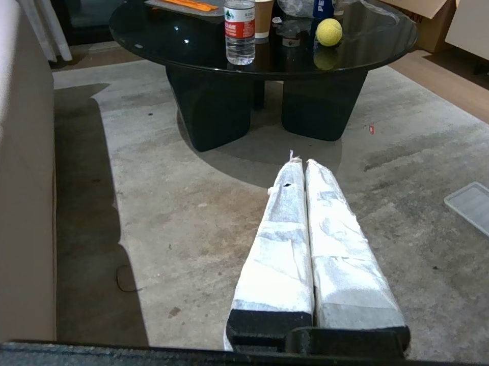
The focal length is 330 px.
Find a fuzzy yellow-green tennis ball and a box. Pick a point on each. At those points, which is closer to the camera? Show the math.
Fuzzy yellow-green tennis ball: pixel (329, 28), depth ≈ 81.3 cm
Box: pixel (435, 22), depth ≈ 195.2 cm
Comparison: 81.3 < 195.2
Answer: fuzzy yellow-green tennis ball
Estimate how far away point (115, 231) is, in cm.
93.1
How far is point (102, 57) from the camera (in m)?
1.806
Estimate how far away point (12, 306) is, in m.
0.433
